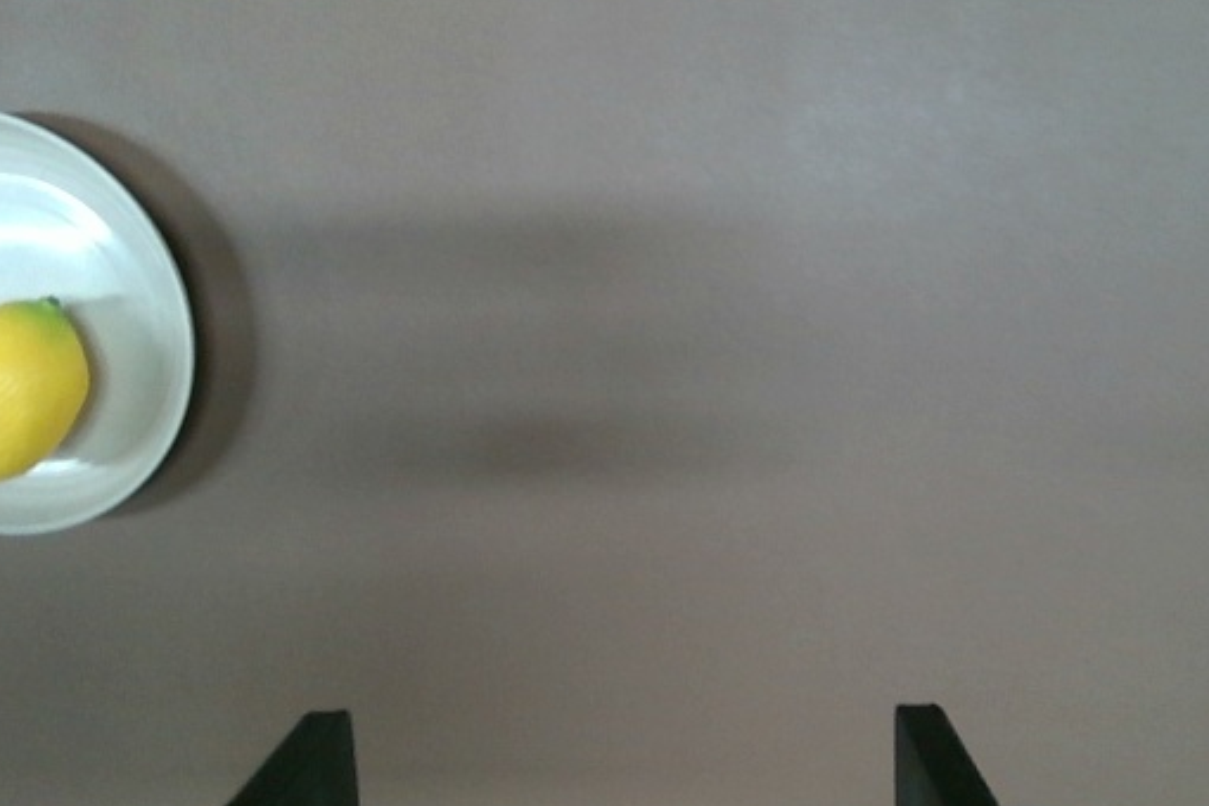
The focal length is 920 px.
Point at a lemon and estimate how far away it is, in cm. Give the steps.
Position in the image: (3, 389)
Opposite edges: (8, 304), (8, 477)
Span in the image = 477 − 304 = 173 px
True span ≈ 7.7 cm
Distance = focal length × true span ÷ span in the image = 920 × 7.7 ÷ 173 = 40.9 cm
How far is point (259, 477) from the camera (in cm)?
45.1
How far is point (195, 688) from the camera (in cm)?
47.6
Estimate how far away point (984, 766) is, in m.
0.47
